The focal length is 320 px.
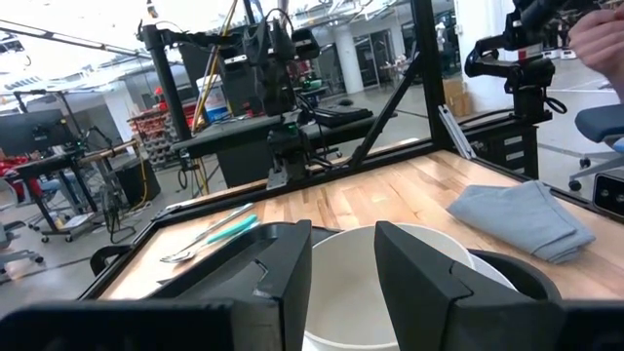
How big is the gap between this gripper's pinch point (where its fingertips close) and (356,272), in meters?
0.26

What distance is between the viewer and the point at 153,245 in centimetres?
66.7

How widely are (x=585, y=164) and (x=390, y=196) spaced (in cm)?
228.5

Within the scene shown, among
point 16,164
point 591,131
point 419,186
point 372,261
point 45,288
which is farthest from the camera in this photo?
point 16,164

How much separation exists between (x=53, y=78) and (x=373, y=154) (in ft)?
15.65

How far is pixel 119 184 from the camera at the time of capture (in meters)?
3.59

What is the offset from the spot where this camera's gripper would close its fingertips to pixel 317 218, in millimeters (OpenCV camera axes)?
(-6, 55, 473)

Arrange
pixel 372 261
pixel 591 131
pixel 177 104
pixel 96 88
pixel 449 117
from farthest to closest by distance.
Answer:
pixel 96 88, pixel 591 131, pixel 177 104, pixel 449 117, pixel 372 261

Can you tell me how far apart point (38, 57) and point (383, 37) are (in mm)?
4428

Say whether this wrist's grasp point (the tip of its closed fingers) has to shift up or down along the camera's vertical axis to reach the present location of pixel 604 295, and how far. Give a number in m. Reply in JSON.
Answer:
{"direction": "down", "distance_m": 0.085}

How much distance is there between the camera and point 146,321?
35mm

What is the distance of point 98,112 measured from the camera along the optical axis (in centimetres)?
414.7

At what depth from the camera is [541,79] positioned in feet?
2.44

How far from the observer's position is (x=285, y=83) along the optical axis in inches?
25.63

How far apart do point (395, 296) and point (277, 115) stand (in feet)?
2.23

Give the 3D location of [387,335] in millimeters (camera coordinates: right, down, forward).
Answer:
(67, 146, 291)

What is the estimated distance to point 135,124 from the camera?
4311 millimetres

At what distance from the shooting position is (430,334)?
2.63 inches

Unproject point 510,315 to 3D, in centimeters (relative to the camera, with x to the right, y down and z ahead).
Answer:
(2.7, 1.9, 4.3)

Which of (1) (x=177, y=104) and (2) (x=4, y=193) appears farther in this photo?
(2) (x=4, y=193)

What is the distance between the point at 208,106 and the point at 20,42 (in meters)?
3.94

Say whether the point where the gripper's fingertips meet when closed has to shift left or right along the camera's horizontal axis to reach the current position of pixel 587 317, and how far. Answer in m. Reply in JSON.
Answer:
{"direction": "right", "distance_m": 0.020}

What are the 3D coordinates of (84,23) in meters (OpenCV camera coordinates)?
(-2.846, -1.907, 3.852)

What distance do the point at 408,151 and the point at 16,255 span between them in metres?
4.01

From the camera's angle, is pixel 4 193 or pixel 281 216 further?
pixel 4 193

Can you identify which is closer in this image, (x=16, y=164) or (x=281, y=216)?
(x=281, y=216)

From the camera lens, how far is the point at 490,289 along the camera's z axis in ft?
0.20
